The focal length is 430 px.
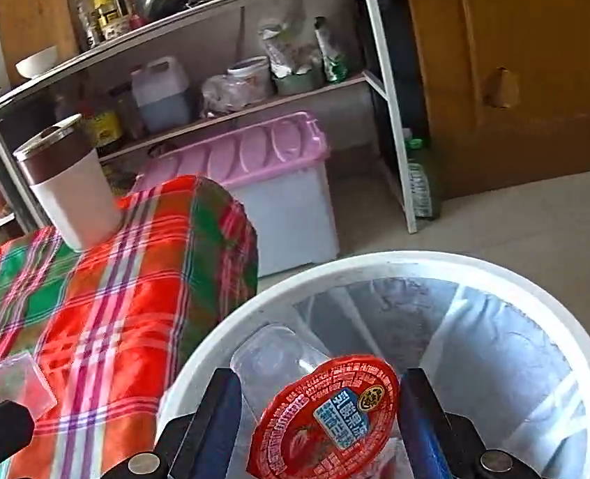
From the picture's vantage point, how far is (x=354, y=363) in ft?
0.35

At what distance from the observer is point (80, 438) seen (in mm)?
224

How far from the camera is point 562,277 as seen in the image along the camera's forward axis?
0.86 metres

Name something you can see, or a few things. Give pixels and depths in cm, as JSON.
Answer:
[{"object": "tablecloth", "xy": [95, 308], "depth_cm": 33.4}, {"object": "open bin", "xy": [556, 312], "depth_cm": 20.2}]

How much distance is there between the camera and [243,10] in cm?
120.5

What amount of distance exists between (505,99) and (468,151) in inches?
7.55

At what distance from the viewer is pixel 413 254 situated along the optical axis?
0.28 m

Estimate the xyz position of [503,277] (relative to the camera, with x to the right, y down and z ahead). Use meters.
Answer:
(0.127, 0.021, 0.239)

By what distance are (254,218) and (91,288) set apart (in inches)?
26.08

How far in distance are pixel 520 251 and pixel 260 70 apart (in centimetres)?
85.9

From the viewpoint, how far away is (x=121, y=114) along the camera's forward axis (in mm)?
1214

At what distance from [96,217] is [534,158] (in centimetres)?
119.4

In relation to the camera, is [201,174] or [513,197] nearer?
[201,174]

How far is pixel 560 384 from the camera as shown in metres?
0.19

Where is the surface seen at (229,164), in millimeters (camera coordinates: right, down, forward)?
(-158, -182, 1027)

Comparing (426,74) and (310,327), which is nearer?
(310,327)

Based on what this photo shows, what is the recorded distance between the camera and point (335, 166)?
57.26 inches

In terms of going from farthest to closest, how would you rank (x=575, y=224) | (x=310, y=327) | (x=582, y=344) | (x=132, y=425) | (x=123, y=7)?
(x=123, y=7) → (x=575, y=224) → (x=310, y=327) → (x=132, y=425) → (x=582, y=344)
